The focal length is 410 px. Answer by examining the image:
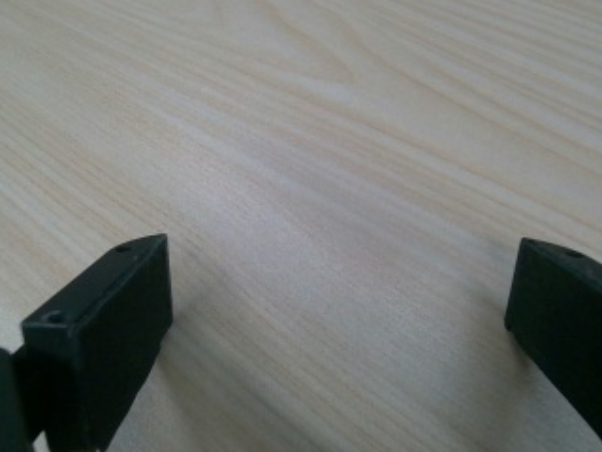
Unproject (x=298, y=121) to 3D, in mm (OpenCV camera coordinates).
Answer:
(-1, -34, 132)

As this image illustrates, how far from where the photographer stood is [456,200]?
0.388 feet

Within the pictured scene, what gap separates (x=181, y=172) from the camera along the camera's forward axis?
0.12m

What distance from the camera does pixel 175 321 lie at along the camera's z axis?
0.10 m

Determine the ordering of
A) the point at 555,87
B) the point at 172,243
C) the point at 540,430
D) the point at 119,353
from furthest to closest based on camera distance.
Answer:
the point at 555,87
the point at 172,243
the point at 540,430
the point at 119,353

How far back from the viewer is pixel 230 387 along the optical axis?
94 mm

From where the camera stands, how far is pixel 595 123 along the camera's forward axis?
0.13m

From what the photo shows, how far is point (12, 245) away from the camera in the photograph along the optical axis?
0.11 meters

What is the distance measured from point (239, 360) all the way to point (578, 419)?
0.253 feet

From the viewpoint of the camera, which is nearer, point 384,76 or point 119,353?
point 119,353

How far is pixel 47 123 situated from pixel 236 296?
0.09 metres

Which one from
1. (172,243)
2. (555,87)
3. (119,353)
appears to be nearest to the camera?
(119,353)

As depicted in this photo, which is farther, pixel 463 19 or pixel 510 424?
pixel 463 19

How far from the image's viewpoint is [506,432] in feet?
0.29

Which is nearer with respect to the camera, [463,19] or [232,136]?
[232,136]

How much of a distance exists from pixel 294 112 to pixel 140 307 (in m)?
0.09

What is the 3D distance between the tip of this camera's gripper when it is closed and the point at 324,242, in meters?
0.003

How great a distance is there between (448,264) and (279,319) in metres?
0.05

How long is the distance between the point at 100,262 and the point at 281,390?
0.05m

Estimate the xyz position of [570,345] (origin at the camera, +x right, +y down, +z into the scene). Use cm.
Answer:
(4.8, 2.1, 7.2)

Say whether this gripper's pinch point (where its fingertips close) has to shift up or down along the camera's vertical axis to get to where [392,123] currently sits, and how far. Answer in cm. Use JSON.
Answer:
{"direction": "up", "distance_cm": 4.0}

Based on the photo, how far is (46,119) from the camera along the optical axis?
0.13 meters

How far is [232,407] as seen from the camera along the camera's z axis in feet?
0.30

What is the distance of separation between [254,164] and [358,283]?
0.156 feet

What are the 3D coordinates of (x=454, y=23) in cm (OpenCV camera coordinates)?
(5.9, -7.8, 15.7)

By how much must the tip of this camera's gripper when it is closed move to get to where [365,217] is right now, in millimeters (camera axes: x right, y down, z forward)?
(10, -9, 3)

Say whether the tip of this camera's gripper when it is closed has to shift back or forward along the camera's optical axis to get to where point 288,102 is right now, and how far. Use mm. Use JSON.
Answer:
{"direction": "forward", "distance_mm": 24}
